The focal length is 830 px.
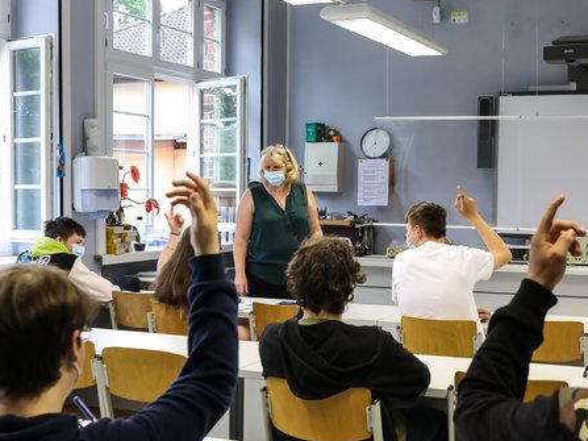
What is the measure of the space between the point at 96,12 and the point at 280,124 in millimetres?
2676

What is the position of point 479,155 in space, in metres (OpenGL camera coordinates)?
(1.70, 0.59, -7.53)

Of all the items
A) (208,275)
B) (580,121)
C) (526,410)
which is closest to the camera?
(526,410)

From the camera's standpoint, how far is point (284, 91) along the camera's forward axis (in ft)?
28.0

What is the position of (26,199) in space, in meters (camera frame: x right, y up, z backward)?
(-1.86, 0.15, -6.00)

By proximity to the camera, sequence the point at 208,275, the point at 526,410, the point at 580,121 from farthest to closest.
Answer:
the point at 580,121, the point at 208,275, the point at 526,410

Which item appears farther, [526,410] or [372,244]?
[372,244]

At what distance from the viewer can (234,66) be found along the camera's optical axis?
8310 millimetres

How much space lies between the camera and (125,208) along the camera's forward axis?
702 cm

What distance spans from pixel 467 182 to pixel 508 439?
22.4 ft

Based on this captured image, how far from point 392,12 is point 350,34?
1.56 feet

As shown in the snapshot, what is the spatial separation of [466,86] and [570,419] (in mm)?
6958

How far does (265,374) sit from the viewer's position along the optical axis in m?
2.59

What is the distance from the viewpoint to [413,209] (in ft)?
13.0

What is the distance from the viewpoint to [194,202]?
4.52 feet

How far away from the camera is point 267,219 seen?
16.0ft

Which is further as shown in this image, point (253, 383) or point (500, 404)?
point (253, 383)

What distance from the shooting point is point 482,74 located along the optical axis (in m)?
7.67

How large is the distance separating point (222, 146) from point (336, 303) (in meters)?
5.64

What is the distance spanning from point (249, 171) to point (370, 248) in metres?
1.40

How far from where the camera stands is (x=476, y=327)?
3465mm

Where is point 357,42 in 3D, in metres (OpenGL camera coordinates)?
(0.63, 1.76, -8.22)

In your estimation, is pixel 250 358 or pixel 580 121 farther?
pixel 580 121
